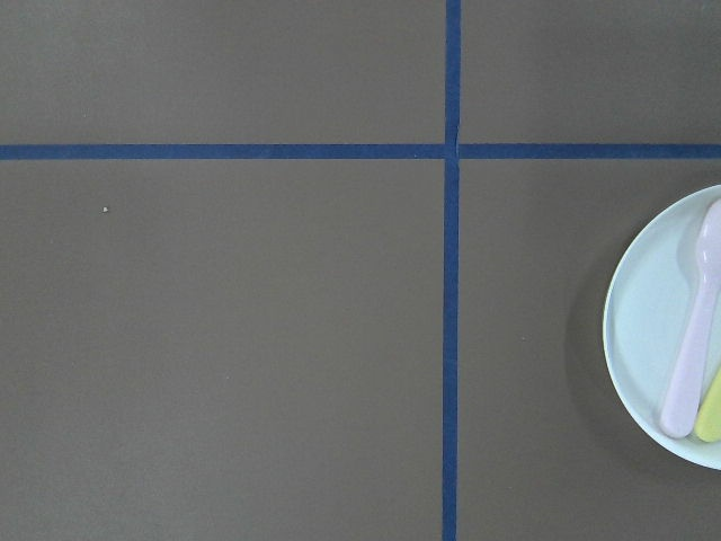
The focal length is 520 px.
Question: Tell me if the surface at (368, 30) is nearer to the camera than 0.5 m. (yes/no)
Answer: Yes.

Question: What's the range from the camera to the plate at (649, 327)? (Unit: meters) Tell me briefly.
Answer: The camera is 0.351 m from the plate at (649, 327).

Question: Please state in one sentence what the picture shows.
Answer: The picture shows a grey-brown surface marked with crossing blue lines, with a partly visible pale plate holding a light pink spoon and a yellow-green item at the right edge.

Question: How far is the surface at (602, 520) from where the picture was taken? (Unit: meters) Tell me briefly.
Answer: About 0.362 m from the camera.

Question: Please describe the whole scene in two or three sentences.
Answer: A flat, grey-brown surface is divided by two strips of blue tape that cross each other. At the right edge, a pale round plate is partly in view, holding a light pink spoon and part of a yellow-green object. The rest of the surface is almost entirely bare.

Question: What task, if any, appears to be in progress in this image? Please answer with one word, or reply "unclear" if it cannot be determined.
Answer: Unclear

